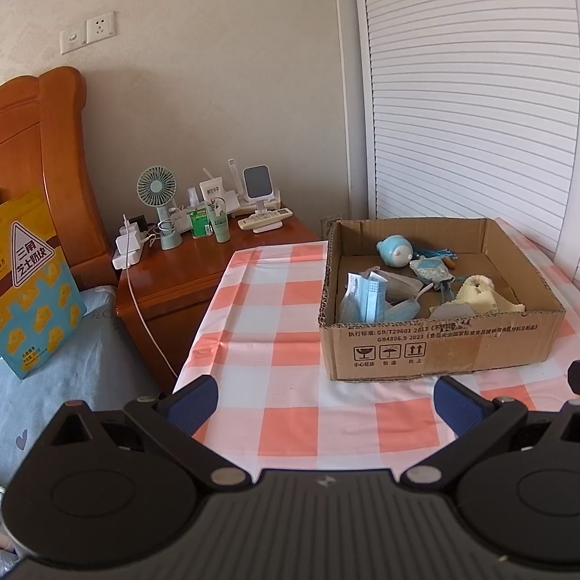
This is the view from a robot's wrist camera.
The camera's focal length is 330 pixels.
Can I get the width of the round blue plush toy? 0.047 meters.
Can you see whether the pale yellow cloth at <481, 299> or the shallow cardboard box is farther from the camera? The pale yellow cloth.
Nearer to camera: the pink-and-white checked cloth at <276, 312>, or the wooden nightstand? The pink-and-white checked cloth.
